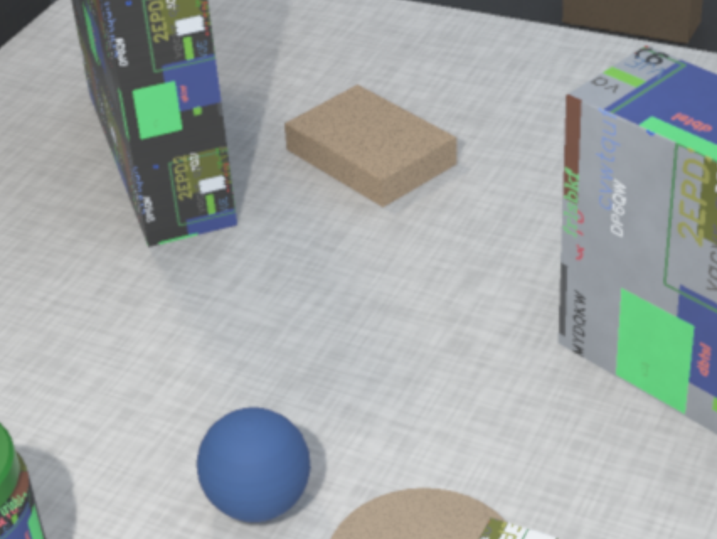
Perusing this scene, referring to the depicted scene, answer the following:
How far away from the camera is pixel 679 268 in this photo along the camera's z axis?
0.77m

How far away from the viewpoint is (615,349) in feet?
2.74

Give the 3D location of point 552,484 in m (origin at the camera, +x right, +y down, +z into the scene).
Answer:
(0.096, 0.106, 0.788)

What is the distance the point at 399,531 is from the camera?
76.3cm

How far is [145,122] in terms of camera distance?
90.7 cm

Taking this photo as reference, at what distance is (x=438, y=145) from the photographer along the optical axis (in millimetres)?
988

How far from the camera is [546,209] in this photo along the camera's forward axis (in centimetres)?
96.6

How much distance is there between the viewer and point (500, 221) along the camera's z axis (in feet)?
3.15

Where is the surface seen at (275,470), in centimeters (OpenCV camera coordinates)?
(-3.9, 9.5, 74.5)

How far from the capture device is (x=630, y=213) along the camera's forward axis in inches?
30.59

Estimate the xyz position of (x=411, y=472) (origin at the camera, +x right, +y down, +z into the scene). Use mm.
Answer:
(27, 102, 799)

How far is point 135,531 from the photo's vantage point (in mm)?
777
